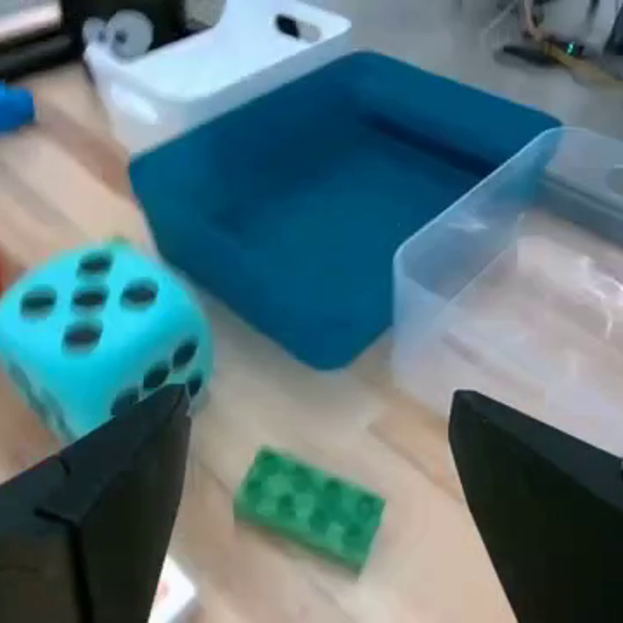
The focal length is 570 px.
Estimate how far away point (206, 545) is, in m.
0.264
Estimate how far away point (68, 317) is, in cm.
25.4
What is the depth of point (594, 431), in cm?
25.2
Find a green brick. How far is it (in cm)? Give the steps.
Location: (293, 499)
Edges: (244, 477), (375, 536)
Apparent size = √((375 - 244)² + (536 - 477)²) = 144 px
True size ≈ 6.4 cm
Depth = focal length · true size / apparent size = 570 · 6.4 / 144 = 25.3 cm
